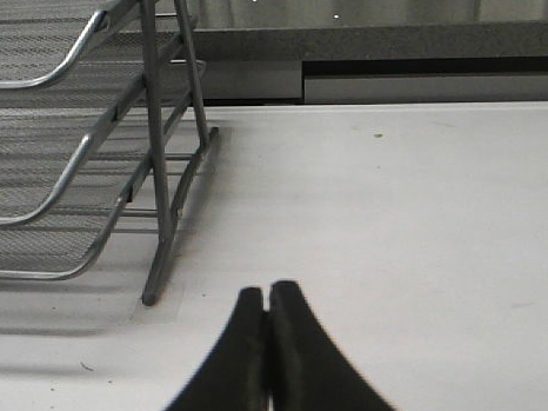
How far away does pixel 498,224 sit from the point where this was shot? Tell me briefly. 45.9 centimetres or so.
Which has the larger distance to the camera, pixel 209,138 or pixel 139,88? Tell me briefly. Pixel 209,138, I'd say.
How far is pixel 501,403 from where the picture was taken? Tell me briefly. 31.7 centimetres.
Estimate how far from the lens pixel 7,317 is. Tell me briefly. 38.7 centimetres or so.
